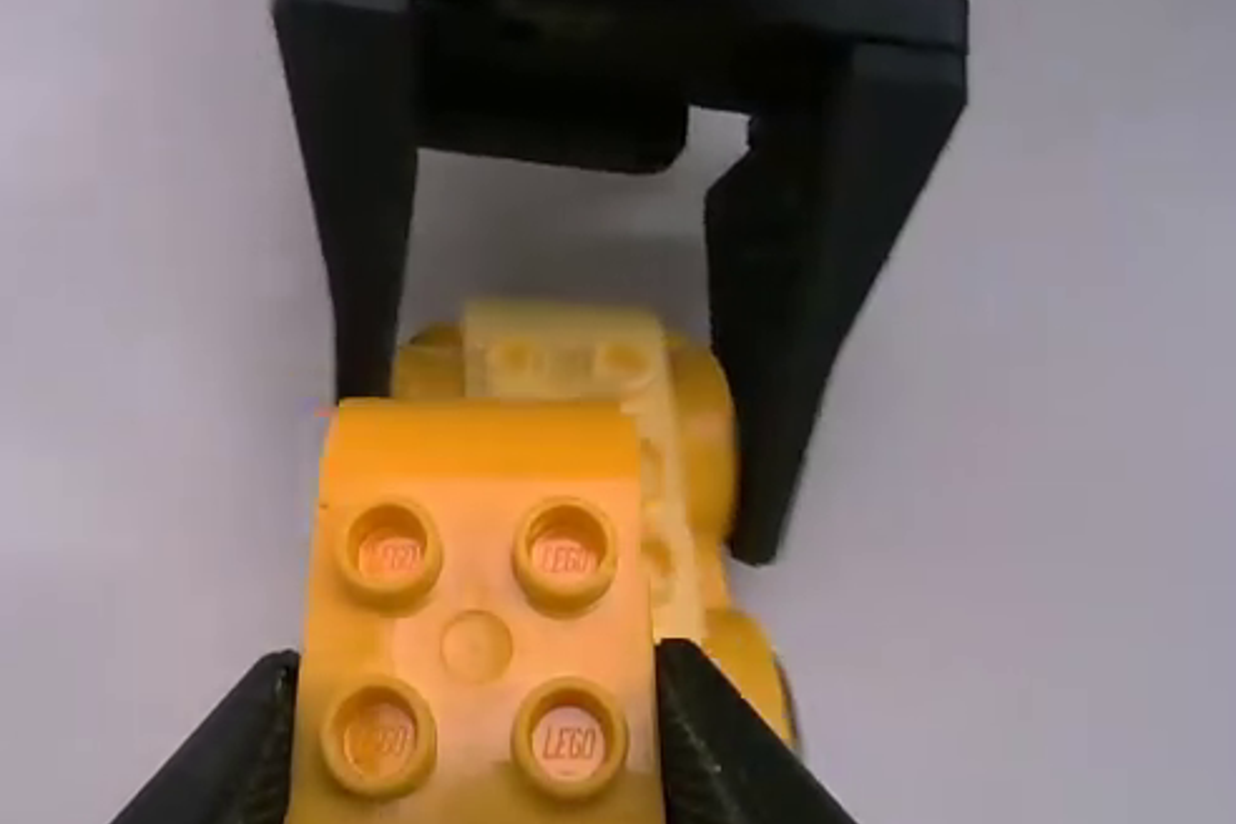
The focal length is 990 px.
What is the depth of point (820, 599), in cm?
17.3
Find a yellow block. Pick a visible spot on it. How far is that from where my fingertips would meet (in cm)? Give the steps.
Where the fingertips would meet: pixel (486, 702), depth ~ 9.5 cm
Yellow block: pixel (473, 739), depth ~ 8.2 cm
Ahead = object depth - fingertip depth = 8.2 - 9.5 = -1.3 cm
Right of the fingertips ~ -0.1 cm
Down from the fingertips ~ -0.1 cm
Distance = sqrt(ahead**2 + right**2 + down**2) = sqrt((-1.3)**2 + (-0.1)**2 + (-0.1)**2) = 1.3 cm
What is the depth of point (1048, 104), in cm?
24.4
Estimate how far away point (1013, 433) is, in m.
0.19
